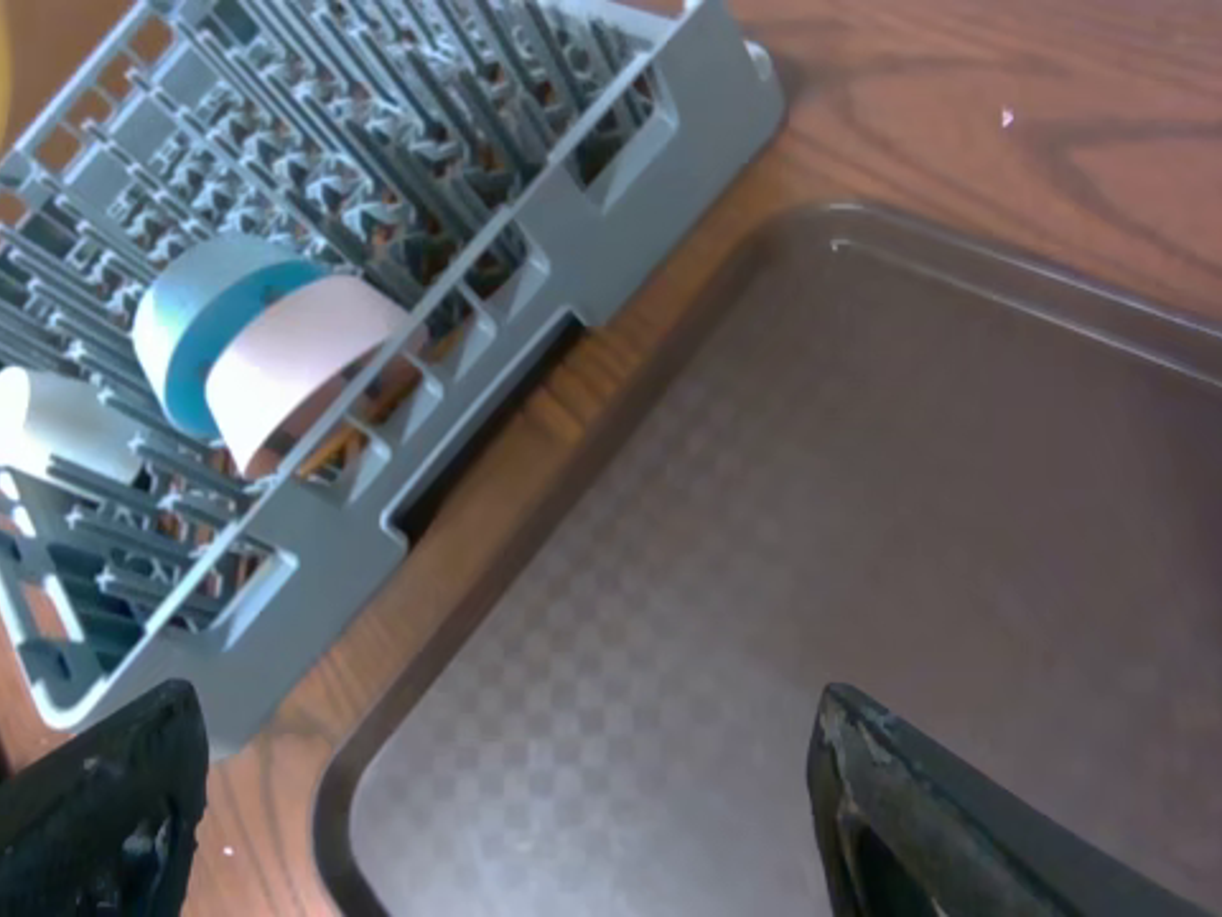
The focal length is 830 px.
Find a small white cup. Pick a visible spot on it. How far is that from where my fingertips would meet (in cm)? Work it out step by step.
Where the fingertips would meet: at (494, 758), depth ≈ 9.5 cm
Small white cup: at (42, 419), depth ≈ 49.7 cm
Forward = object depth - fingertip depth = 49.7 - 9.5 = 40.2 cm
Right of the fingertips ≈ -27.4 cm
Down from the fingertips ≈ -5.6 cm
Straight-line distance = sqrt(forward^2 + right^2 + down^2) = sqrt(40.2^2 + (-27.4)^2 + (-5.6)^2) = 49.0 cm
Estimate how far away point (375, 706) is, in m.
0.405
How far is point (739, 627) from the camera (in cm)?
35.1
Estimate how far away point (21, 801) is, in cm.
6.5
